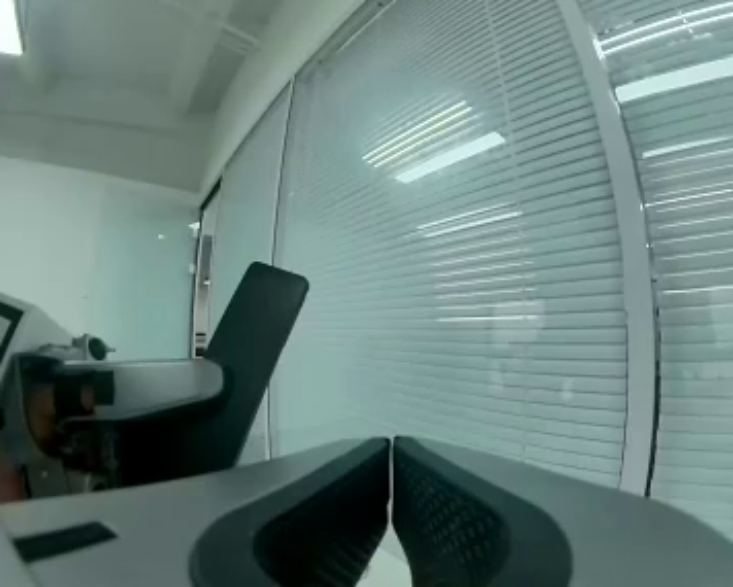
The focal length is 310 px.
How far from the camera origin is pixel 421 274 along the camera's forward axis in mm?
598

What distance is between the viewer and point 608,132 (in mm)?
307

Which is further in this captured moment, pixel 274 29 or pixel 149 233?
pixel 149 233

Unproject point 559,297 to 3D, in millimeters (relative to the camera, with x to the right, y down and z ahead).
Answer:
(271, 6, 389)

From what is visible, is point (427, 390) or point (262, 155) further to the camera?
point (262, 155)

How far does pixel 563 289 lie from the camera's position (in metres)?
0.39

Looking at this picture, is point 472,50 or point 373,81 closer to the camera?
point 472,50

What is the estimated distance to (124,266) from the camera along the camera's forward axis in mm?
2440

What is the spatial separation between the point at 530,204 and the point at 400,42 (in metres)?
0.65

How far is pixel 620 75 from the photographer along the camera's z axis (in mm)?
305

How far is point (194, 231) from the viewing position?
2.82m

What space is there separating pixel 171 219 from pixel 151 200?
266 millimetres

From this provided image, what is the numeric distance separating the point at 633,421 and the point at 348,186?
0.79 meters

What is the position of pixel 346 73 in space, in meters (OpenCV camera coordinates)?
(-0.079, -0.728, 0.909)

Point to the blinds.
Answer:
[731,184]

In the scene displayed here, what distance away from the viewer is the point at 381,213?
705mm

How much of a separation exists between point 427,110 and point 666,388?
0.67 meters

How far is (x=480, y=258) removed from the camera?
0.50 m
